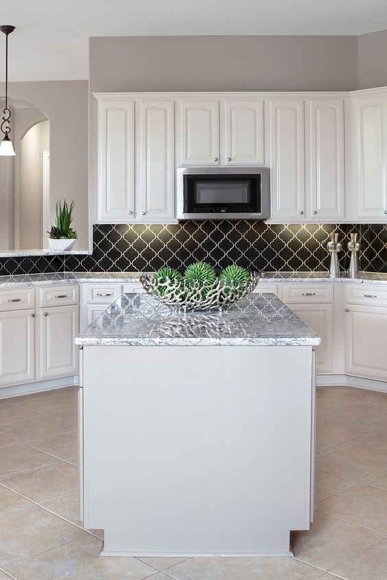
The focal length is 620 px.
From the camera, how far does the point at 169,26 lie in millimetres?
5098

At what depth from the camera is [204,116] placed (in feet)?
16.6

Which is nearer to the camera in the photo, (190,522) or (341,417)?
(190,522)

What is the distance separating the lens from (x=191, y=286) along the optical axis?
102 inches

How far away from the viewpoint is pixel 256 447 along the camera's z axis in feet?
7.34

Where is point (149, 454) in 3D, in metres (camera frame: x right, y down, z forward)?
(-0.16, 0.59, 2.24)

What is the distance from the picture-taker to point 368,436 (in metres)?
3.74

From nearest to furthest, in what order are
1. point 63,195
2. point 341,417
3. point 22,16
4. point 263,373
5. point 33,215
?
point 263,373 < point 341,417 < point 22,16 < point 63,195 < point 33,215

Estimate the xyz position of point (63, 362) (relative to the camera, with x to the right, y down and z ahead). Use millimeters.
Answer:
(-1030, 573, 4945)

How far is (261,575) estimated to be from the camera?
7.05ft

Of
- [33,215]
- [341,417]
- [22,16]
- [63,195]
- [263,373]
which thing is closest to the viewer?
[263,373]

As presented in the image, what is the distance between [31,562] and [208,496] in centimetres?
68

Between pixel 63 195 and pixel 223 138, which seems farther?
pixel 63 195

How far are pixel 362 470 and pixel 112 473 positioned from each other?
1.52 metres

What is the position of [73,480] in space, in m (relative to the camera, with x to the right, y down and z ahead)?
(-0.58, 0.93, 3.04)

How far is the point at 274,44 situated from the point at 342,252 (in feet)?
6.17

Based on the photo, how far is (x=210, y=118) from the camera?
5.05m

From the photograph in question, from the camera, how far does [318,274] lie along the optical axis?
5.20 metres

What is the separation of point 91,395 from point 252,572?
83 centimetres

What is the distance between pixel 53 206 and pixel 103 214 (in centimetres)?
231

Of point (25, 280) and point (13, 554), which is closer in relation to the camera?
point (13, 554)

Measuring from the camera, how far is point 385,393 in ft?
15.7

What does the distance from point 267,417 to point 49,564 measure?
94 centimetres
